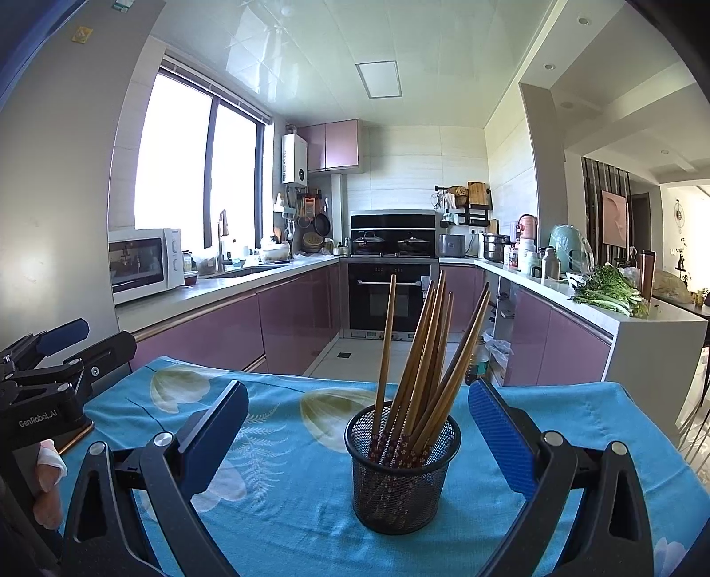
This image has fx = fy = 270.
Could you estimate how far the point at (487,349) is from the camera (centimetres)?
approx. 163.3 cm
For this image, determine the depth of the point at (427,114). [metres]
approx. 2.143 m
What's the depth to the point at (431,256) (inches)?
approx. 94.2 in
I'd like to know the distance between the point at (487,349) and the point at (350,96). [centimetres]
approx. 230.4 cm
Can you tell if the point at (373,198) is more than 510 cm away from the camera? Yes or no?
no
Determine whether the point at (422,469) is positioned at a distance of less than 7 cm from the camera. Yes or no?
no
